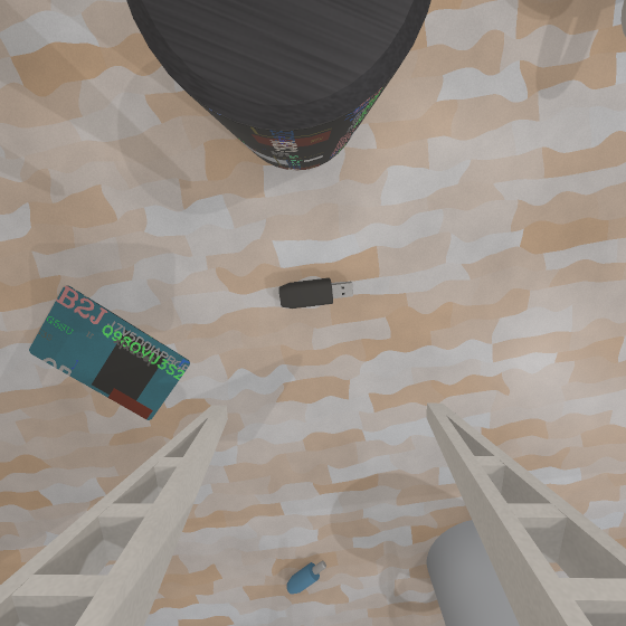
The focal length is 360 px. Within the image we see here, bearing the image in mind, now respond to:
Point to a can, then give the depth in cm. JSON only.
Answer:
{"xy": [283, 65], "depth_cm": 7.4}

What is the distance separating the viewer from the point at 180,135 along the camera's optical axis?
0.19 metres

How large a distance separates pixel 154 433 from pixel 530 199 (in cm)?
27.5

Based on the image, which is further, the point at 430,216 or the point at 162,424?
the point at 162,424

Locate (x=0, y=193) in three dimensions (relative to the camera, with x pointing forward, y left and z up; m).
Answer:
(0.196, 0.171, 0.065)

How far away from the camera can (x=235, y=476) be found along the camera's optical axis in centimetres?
25.5

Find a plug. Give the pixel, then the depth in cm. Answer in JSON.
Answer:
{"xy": [313, 293], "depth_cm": 20.3}

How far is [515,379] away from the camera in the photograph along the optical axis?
0.769 ft

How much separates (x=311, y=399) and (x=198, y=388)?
0.244 feet

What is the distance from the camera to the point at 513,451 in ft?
0.82

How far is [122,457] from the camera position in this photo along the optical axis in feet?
0.81

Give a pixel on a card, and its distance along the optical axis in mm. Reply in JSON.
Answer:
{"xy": [107, 353], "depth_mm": 224}

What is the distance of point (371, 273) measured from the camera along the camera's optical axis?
21.2 cm

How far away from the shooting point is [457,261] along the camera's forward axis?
210 mm

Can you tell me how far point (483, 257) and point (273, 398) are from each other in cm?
15.7

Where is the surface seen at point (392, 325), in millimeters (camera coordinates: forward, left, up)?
(222, -50, -8)

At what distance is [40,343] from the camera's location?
0.22 m

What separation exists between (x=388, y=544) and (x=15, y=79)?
375 mm

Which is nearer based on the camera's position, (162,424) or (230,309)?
(230,309)

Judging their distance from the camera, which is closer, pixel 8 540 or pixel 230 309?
pixel 230 309
